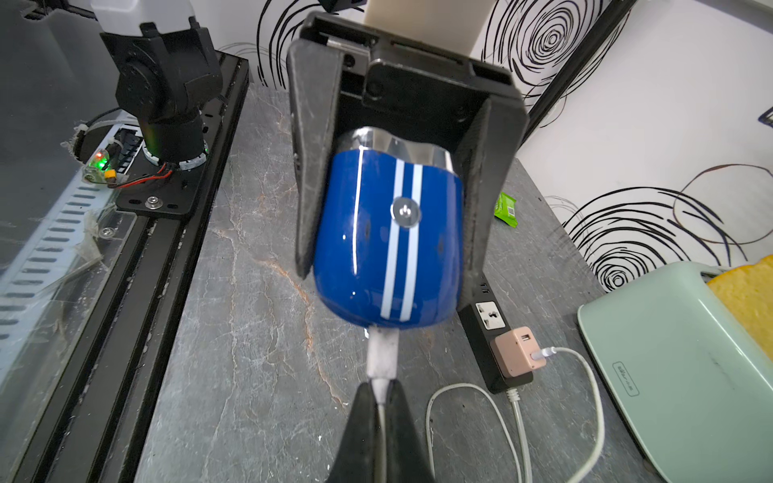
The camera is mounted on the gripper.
remaining fingertip advance to the black power strip located at (481, 331):
7.8 inches
the black power strip located at (481, 331) lateral side vs the fingertips:
right
